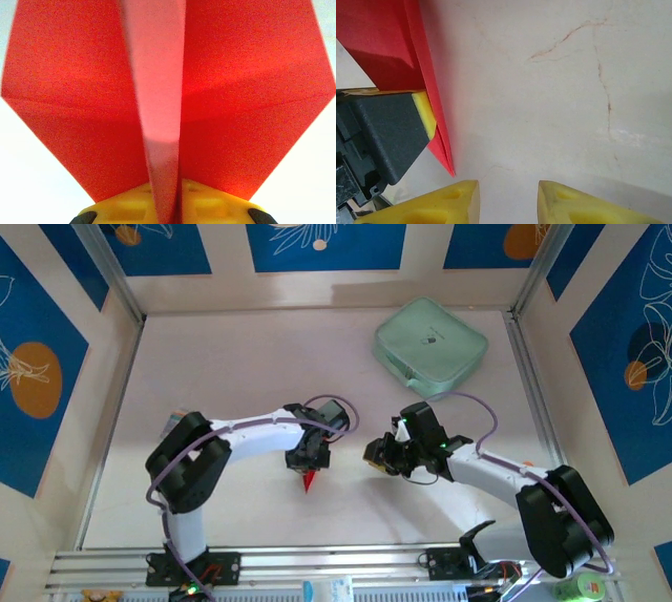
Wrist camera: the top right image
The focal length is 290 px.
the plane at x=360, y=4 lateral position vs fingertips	Left 11 cm.
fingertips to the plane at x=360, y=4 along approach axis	14 cm.
